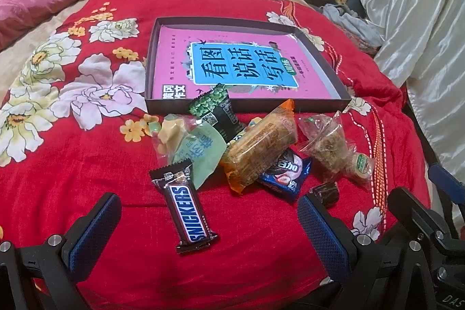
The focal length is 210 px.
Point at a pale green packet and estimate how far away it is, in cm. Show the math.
Pixel: (203, 145)
Opposite edges: (183, 138), (215, 168)
Size in the image = √((215 - 183)² + (168 - 138)²) = 44 px
True size ≈ 4.2 cm
Distance from the camera = focal length · true size / size in the image = 210 · 4.2 / 44 = 20.0 cm
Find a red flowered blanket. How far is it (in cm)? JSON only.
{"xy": [66, 138], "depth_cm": 21.5}
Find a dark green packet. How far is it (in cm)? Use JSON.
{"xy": [212, 107], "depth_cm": 21.4}
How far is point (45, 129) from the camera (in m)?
0.212
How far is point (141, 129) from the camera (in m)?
0.225
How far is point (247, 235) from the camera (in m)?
0.187
